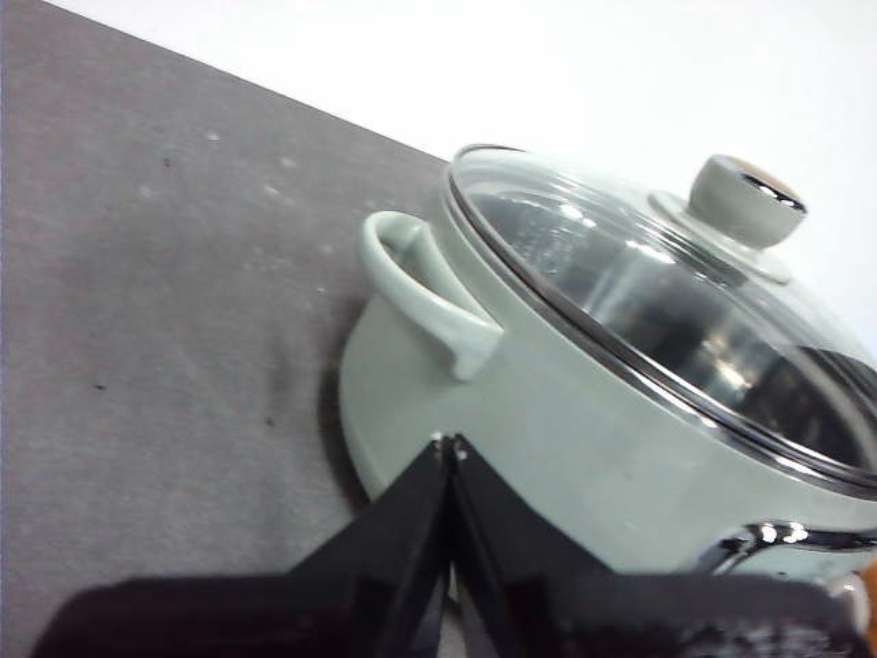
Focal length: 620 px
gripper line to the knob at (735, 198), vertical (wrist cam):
33 millimetres up
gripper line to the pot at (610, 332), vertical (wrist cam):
5 millimetres up
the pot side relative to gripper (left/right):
right
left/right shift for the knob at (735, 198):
115 millimetres to the right
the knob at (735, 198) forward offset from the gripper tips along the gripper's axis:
139 millimetres
